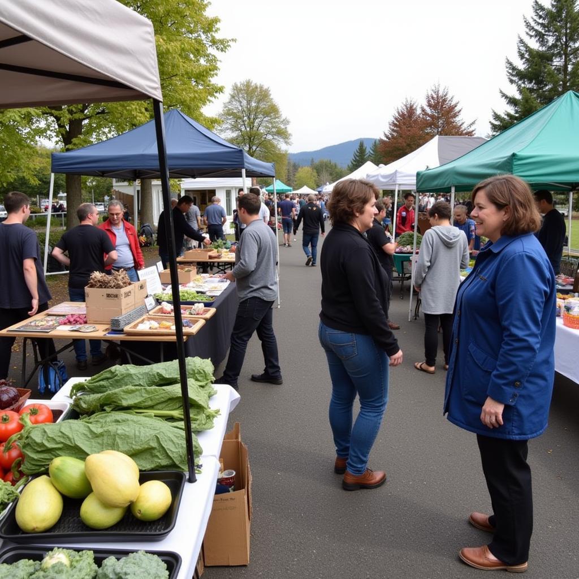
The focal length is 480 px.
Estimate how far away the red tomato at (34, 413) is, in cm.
231.6
